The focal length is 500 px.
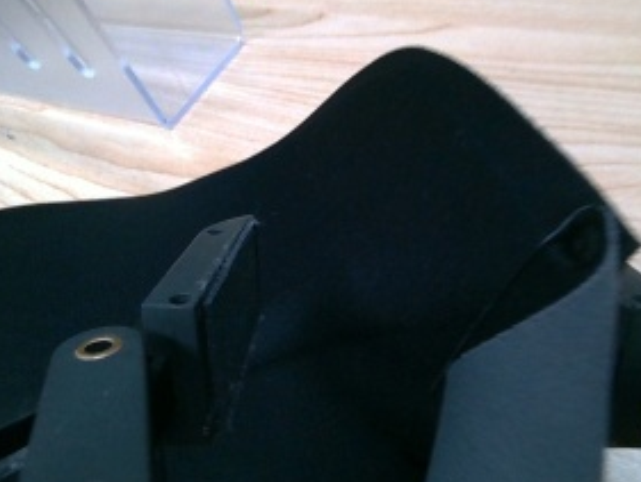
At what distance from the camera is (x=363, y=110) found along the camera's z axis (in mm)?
189

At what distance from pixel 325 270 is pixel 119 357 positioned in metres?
0.092

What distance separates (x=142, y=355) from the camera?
0.068 metres

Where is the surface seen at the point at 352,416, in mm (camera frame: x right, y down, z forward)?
(7, 40, 113)

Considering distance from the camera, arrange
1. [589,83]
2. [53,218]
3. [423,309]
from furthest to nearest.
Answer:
[53,218] → [589,83] → [423,309]

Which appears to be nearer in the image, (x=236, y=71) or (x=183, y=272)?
(x=183, y=272)

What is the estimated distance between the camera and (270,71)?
0.750 ft

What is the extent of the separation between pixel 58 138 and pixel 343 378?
0.198 meters

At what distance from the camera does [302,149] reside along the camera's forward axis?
19.0cm

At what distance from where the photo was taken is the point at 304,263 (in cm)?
16.1

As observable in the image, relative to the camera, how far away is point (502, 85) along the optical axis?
0.183m

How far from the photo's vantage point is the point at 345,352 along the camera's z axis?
5.05 inches

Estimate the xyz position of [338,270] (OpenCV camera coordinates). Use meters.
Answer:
(0.006, 0.009, 0.153)

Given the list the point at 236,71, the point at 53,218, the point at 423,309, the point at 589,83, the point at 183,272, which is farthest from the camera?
the point at 236,71

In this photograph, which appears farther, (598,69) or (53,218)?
(53,218)

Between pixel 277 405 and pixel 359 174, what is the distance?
0.281 ft

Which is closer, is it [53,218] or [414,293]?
[414,293]

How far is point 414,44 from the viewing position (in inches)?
8.35

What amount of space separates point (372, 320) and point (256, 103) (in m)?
0.125

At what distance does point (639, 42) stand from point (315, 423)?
17.7 centimetres

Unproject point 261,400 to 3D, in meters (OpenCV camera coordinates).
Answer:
(-0.015, 0.040, 0.125)

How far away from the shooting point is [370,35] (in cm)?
22.4

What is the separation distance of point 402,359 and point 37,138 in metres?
0.220
